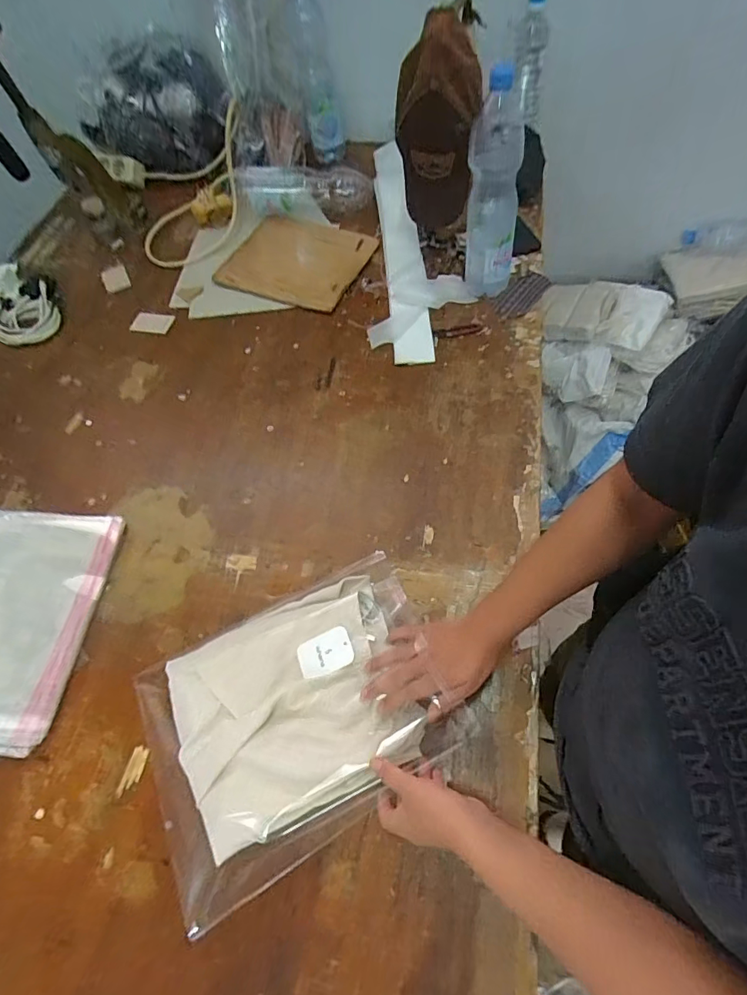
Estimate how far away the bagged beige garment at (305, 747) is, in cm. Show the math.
Endpoints: (172, 874), (471, 712)
Real size: about 41.9 cm
Size in pixels = sqrt((471 - 172)^2 + (874 - 712)^2) = 340 px
Focal length: about 470 px
Distance from the camera = focal length * real size / size in pixels = 470 * 41.9 / 340 = 57.9 cm
